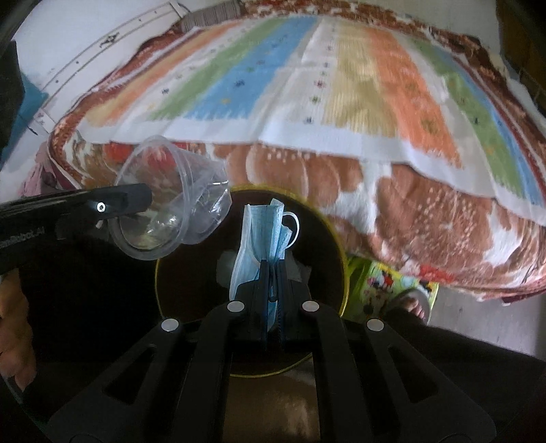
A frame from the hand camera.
Prompt: Estimate the camera's range to the folded blue face mask at (263,235). No need to be exact.
Response: ~12 cm.

Prompt: Which is farther out, point (391,310) or point (110,173)?
Response: Point (110,173).

Prompt: I'm wondering how far the folded blue face mask at (263,235) is from point (372,136). No need to be exact.
Response: ~20 cm.

